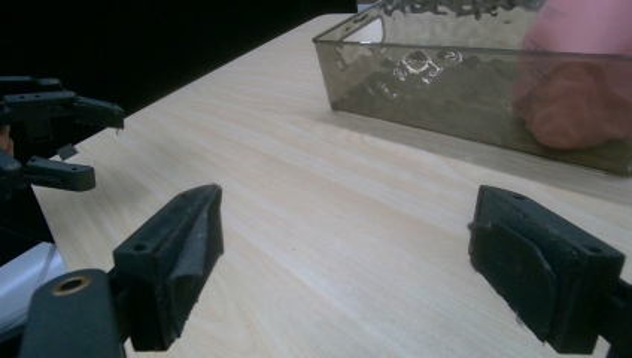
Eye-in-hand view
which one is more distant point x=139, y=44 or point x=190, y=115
Comparing point x=190, y=115 and point x=139, y=44, the more distant object is point x=139, y=44.
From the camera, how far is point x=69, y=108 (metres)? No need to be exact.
In camera coordinates, point x=69, y=108 has a depth of 0.29 m.
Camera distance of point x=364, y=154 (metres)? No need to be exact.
Point x=364, y=154 is at a depth of 0.28 m.
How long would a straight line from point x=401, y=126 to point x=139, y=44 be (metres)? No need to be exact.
The real-world distance between point x=401, y=126 and point x=139, y=44 is approximately 0.83 m.
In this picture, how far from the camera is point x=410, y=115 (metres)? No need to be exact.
The camera sees point x=410, y=115 at a depth of 0.28 m.
